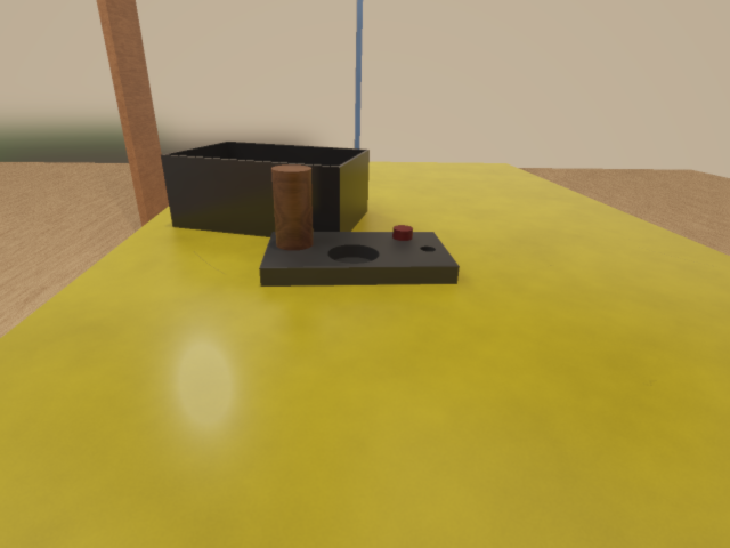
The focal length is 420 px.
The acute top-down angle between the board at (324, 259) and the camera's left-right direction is 5°.
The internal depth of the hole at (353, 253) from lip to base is 1.0 cm.
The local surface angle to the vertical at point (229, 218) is 0°.
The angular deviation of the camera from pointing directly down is 66°.
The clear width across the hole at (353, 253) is 3.7 cm.
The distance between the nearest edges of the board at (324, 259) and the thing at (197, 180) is 0.5 cm.
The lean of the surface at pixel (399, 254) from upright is 90°.
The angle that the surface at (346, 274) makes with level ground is 90°.
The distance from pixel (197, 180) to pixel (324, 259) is 15.6 cm.
